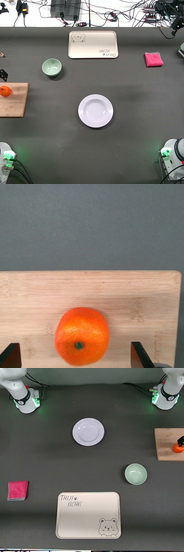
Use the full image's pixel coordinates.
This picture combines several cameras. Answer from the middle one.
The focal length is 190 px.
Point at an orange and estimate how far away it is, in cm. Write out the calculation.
Pixel: (81, 336)
Edge pixels: (81, 307), (81, 365)
Span in pixels = 365 - 307 = 58 px
True span ≈ 7.1 cm
Depth = focal length × true span / span in pixels = 190 × 7.1 / 58 = 23.3 cm
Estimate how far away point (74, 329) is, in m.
0.214
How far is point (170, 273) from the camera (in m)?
0.253
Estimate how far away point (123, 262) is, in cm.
26.6
